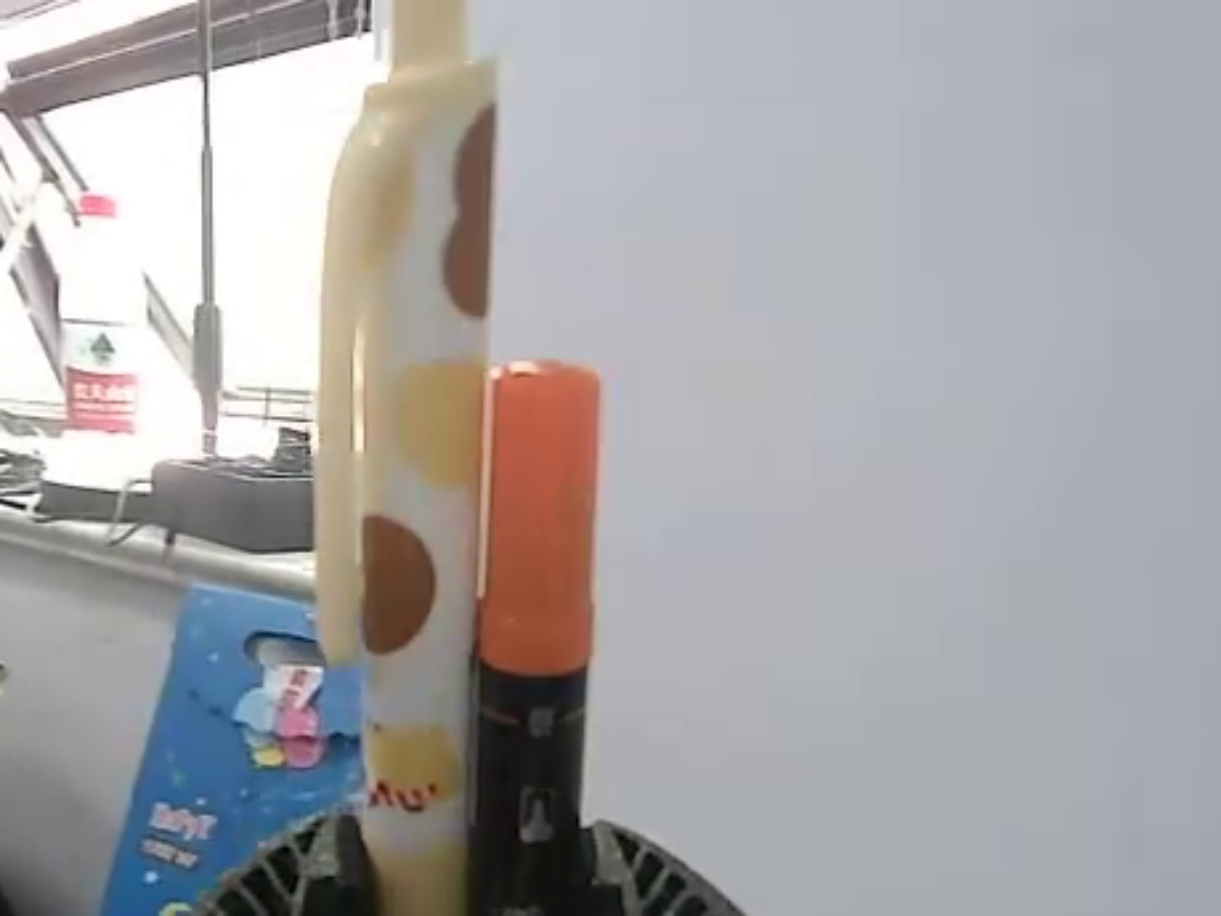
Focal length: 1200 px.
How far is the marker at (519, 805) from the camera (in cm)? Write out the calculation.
Actual size ≈ 1.1 cm
Opposite edges: (475, 804), (579, 808)
Size in pixels = √((579 − 475)² + (808 − 804)²) = 104 px
Distance = focal length × actual size ÷ size in pixels = 1200 × 1.1 ÷ 104 = 12.7 cm
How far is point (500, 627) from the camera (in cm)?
11.5
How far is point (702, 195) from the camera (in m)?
0.585
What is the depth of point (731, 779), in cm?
58.6
